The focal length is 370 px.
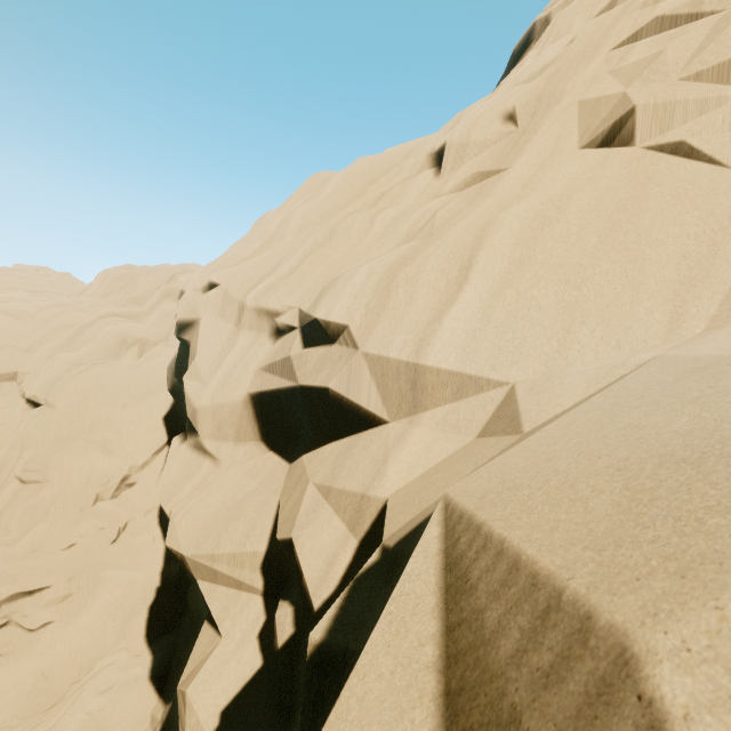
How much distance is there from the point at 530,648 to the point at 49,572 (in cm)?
1636

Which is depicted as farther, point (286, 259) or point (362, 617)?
point (286, 259)

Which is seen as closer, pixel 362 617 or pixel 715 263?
pixel 362 617

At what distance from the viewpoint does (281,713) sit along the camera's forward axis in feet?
9.71

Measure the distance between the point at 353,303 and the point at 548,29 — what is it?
36.7 feet

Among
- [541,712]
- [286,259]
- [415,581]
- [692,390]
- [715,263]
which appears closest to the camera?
[541,712]

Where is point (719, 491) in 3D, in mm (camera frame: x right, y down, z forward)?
(557, 199, 576)

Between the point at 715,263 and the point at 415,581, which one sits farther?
the point at 715,263

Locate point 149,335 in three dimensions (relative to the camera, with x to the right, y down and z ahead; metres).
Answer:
(-9.64, -1.35, 16.28)

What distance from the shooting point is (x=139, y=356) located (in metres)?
15.7

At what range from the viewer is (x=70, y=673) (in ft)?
37.8

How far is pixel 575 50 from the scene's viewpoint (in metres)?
5.50

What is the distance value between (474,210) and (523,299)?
170cm

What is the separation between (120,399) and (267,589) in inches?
526

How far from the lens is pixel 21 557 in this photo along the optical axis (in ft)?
38.1

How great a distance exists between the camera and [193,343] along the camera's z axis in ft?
24.1

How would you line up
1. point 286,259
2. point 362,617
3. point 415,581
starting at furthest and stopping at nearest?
point 286,259 > point 362,617 > point 415,581

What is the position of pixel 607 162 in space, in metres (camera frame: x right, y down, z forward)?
(2.41, -2.02, 3.65)

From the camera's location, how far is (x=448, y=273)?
11.5 ft

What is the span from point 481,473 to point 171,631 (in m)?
15.5

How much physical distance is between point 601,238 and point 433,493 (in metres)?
2.53

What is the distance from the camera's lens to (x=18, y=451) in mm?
13258

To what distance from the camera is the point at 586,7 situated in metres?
8.20
